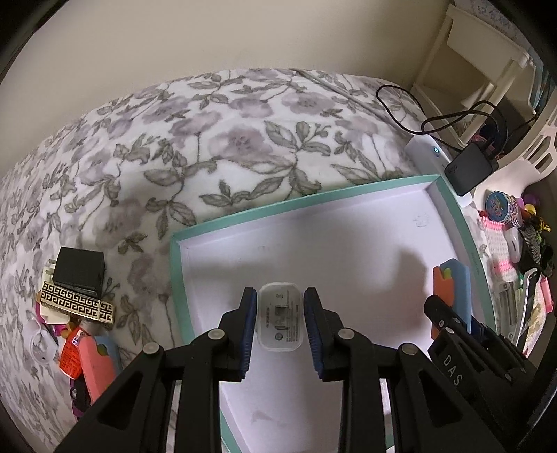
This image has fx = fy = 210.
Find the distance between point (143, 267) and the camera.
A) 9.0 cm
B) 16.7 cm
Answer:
B
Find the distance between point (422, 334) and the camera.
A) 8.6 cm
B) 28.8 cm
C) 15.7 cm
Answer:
C
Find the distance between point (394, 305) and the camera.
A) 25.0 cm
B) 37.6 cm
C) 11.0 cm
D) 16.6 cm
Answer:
D
